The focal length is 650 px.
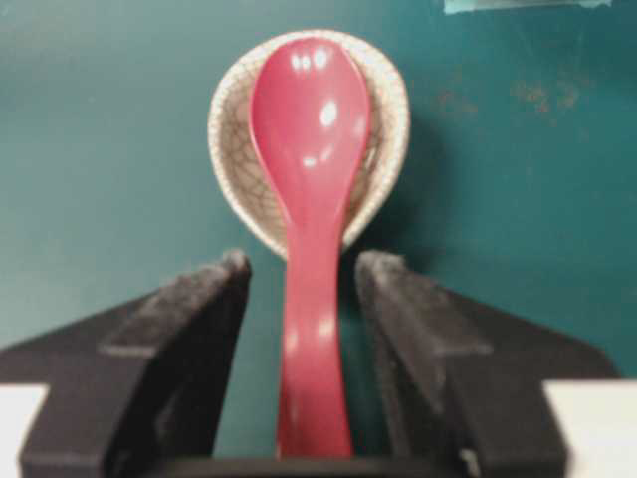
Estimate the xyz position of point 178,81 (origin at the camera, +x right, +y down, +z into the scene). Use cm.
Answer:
(-5.5, -6.8, 26.1)

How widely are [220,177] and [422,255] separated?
2.70 inches

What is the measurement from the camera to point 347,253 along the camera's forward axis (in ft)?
0.691

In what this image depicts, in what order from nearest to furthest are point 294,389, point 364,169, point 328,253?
1. point 294,389
2. point 328,253
3. point 364,169

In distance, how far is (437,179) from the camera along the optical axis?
22.3cm

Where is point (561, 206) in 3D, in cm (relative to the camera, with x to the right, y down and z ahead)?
(8.1, -1.4, 21.2)

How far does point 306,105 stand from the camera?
22.0cm

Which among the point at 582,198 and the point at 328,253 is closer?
the point at 328,253

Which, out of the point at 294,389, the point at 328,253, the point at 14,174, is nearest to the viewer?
the point at 294,389

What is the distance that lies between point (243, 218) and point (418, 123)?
3.25 inches

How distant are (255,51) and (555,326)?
132 mm

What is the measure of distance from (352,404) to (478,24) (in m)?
0.166

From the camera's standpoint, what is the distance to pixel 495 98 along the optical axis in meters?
0.240

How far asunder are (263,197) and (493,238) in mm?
75

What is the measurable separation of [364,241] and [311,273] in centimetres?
4.3

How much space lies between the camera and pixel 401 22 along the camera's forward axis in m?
0.268

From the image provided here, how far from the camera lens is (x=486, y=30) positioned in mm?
260

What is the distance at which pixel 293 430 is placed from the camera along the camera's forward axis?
0.157 meters

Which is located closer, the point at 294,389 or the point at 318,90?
the point at 294,389

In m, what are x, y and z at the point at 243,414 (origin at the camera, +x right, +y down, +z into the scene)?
(-0.020, 0.047, 0.185)

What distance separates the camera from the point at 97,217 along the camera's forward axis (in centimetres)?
22.8

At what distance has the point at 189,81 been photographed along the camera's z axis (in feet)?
0.855
